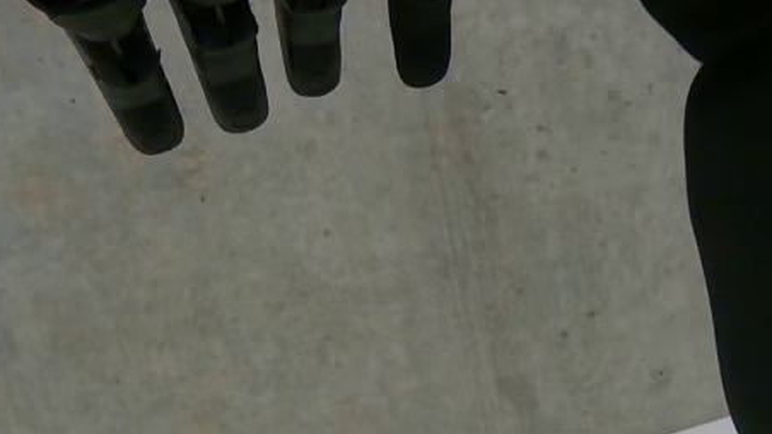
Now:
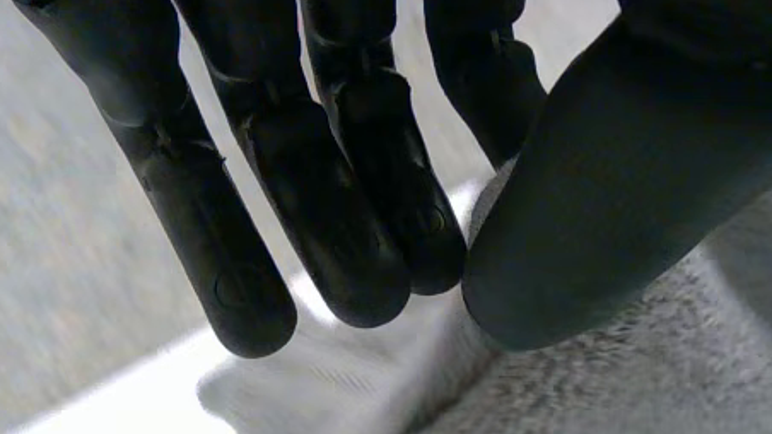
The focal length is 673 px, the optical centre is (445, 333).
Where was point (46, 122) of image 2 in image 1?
[277, 344]
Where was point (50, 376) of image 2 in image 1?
out of view
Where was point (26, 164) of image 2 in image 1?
[251, 374]
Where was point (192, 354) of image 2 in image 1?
out of view
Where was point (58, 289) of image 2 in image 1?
out of view
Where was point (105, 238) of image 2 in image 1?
out of view
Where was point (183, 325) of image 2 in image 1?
out of view
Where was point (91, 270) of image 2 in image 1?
out of view
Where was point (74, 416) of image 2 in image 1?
out of view
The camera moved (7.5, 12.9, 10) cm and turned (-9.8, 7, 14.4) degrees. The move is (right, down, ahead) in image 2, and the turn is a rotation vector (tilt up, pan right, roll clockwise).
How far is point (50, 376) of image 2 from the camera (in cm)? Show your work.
In image 1: out of view, so can't triangulate
Estimated depth ≈ 60.2 cm
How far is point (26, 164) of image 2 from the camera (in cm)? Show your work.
In image 1: (251, 374)
Lens distortion: small
Without the rotation = (251, 374) rotated by (9.8, -7, -14.4) degrees = (162, 319)
Disparity in y = 319 - 164 = 155 px
Pixels from centre = 319 - 333 = -14 px
Depth = (focal length · move down - pixels from centre · move ahead) / disparity = (673 · 12.9 - (-14) · 10) / 155 = (8681.7 - (-140)) / 155 = 8821.7 / 155 = 56.9 cm
